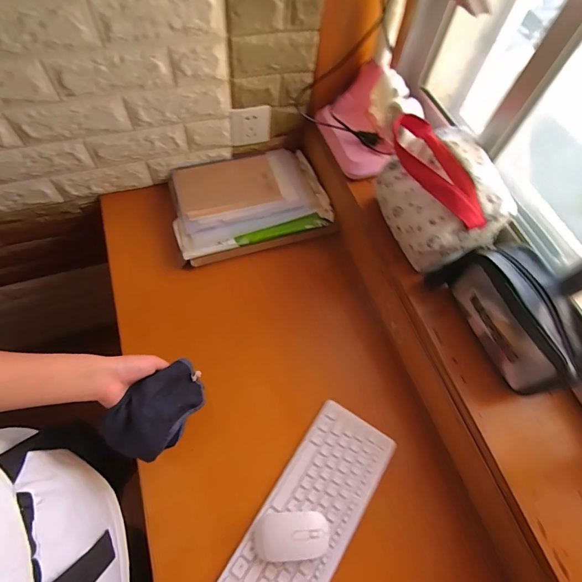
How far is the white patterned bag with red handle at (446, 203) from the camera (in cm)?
60.6
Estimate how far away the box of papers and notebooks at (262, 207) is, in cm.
79.0
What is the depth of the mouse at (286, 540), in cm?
51.9
